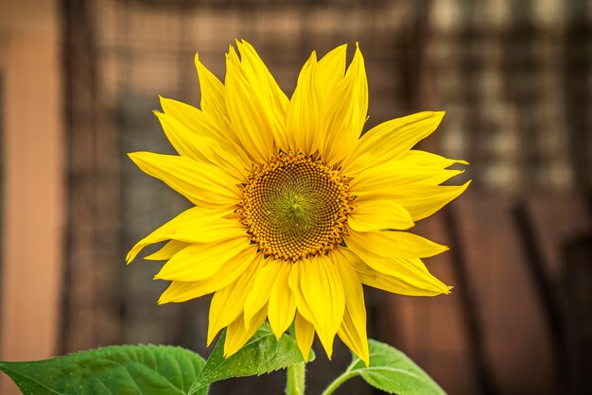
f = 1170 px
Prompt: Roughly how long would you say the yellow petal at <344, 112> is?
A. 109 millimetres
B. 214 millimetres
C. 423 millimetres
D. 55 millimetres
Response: D. 55 millimetres

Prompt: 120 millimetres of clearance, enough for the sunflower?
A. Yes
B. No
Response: B. No

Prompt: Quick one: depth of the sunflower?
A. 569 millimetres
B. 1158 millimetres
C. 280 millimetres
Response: A. 569 millimetres

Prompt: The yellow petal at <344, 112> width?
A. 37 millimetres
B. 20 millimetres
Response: B. 20 millimetres

